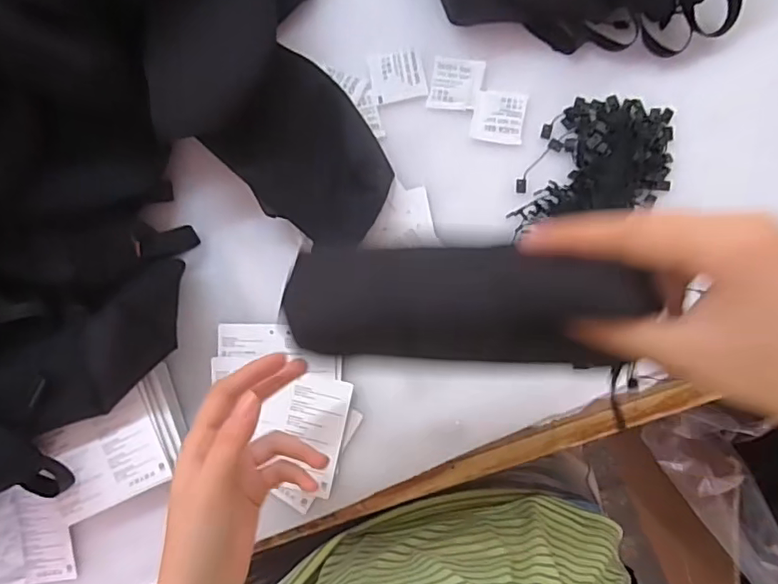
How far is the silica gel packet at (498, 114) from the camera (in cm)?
42.9
